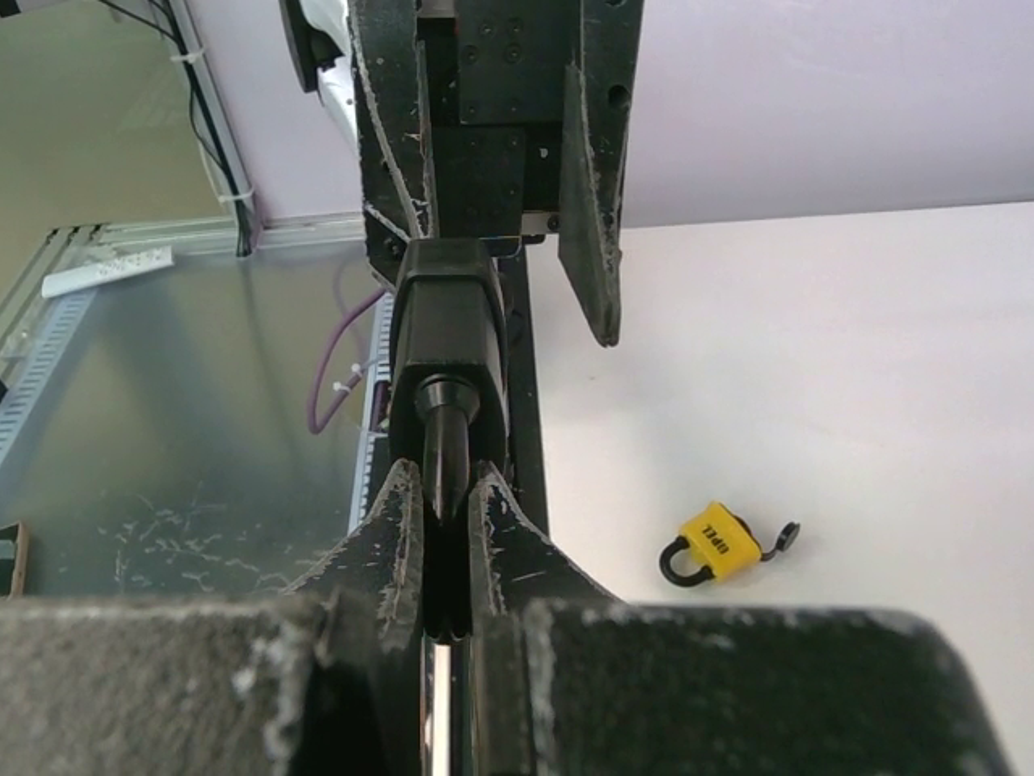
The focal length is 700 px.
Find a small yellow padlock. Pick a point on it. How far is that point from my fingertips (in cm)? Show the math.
Where the fingertips would meet: at (448, 473), depth ≈ 14.9 cm
Small yellow padlock: at (714, 534), depth ≈ 48.3 cm
Forward = object depth − fingertip depth = 48.3 − 14.9 = 33.4 cm
Right of the fingertips ≈ 18.4 cm
Down from the fingertips ≈ 8.3 cm
Distance = √(forward² + right² + down²) = √(33.4² + 18.4² + 8.3²) = 39.0 cm
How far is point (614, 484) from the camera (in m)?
0.552
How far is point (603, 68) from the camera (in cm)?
21.8
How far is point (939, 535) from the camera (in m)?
0.492
